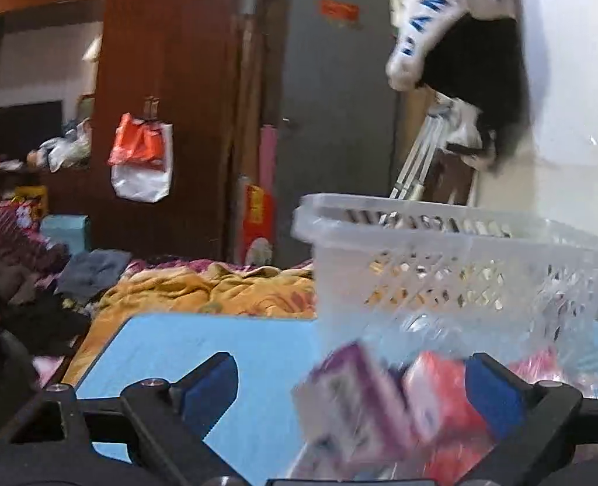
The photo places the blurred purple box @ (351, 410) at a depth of 20 cm.
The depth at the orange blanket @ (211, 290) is 120 cm.
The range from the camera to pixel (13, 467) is 6 cm.
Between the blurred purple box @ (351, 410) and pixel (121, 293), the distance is 106 cm.
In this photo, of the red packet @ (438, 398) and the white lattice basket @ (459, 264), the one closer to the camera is the red packet.
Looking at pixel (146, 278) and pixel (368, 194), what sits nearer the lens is pixel (146, 278).
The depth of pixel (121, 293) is 113 cm.
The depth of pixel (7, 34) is 241 cm.
